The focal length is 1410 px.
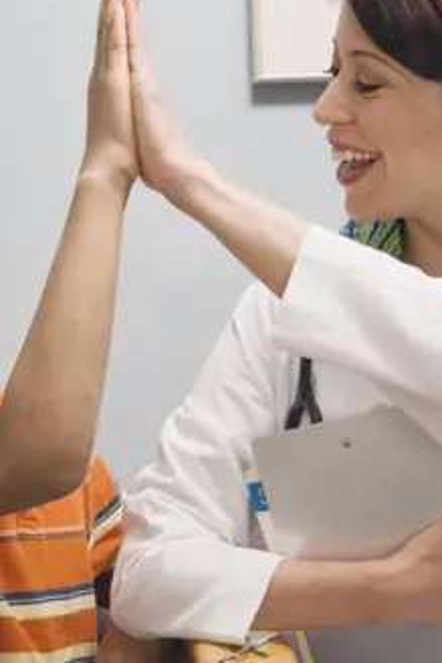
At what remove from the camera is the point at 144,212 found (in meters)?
1.92

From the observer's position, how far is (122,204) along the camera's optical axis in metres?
1.23

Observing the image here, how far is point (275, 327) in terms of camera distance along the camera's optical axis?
1.28 metres

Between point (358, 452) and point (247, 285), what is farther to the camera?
point (247, 285)

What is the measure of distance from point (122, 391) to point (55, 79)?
43 cm

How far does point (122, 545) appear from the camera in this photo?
56.5 inches

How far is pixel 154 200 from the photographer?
193 cm

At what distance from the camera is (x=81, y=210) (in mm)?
1203

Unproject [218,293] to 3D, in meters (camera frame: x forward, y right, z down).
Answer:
(1.94, 0.00, -0.05)

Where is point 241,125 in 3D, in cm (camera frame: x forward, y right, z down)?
(194, 3, -28)

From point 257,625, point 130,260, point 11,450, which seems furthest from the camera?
point 130,260

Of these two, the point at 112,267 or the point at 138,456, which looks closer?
the point at 112,267

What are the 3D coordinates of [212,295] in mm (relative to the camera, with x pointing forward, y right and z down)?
(1938, -11, -49)

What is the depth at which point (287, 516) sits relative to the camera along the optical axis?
133 centimetres

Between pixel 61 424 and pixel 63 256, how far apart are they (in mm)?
148

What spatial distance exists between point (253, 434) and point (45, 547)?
0.80 ft

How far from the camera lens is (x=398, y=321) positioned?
1.19 m

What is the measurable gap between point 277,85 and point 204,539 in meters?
0.78

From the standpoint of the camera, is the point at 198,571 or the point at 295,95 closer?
the point at 198,571

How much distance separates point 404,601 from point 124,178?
1.49 feet

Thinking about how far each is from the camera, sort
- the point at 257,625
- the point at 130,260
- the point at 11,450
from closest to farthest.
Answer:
1. the point at 11,450
2. the point at 257,625
3. the point at 130,260

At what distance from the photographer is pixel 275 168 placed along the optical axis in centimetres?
195

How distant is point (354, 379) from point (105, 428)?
0.57m
